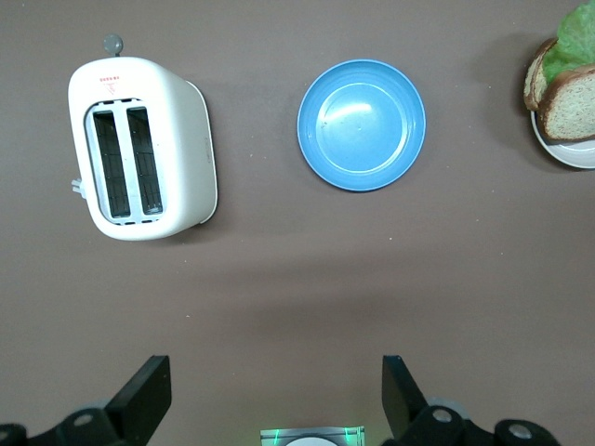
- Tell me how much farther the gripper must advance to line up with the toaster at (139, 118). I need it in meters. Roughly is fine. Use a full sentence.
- Ignoring sideways offset, the toaster at (139, 118) is ahead of the fingertips along the approach axis by 0.31 m.
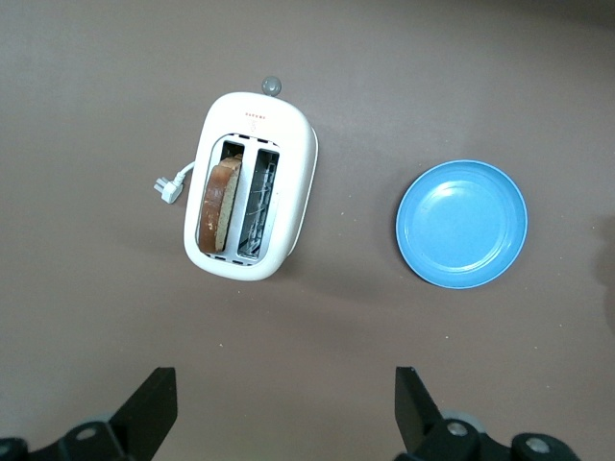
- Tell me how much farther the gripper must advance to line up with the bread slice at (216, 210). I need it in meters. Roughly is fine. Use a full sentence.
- Ignoring sideways offset, the bread slice at (216, 210) is ahead of the fingertips along the approach axis by 0.22 m.
